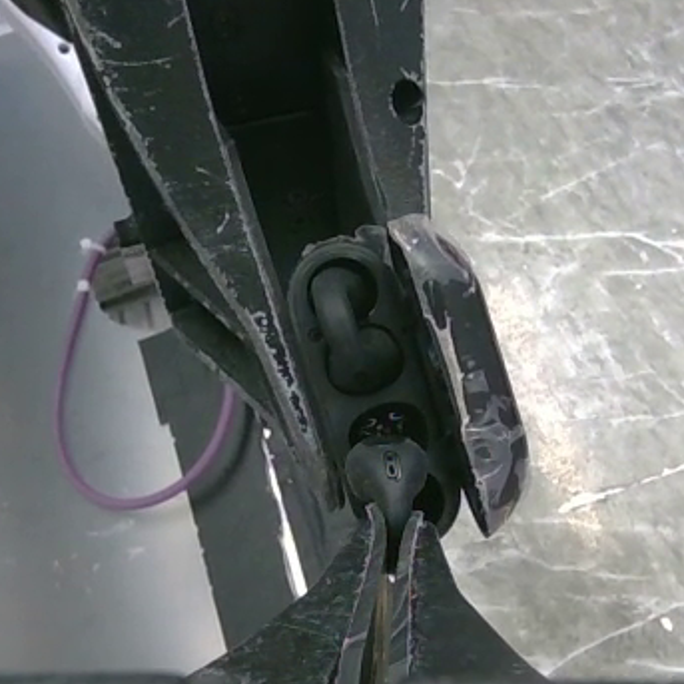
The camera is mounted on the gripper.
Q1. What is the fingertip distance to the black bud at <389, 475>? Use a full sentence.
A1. Measured from the fingertips, the black bud at <389, 475> is 1.6 cm away.

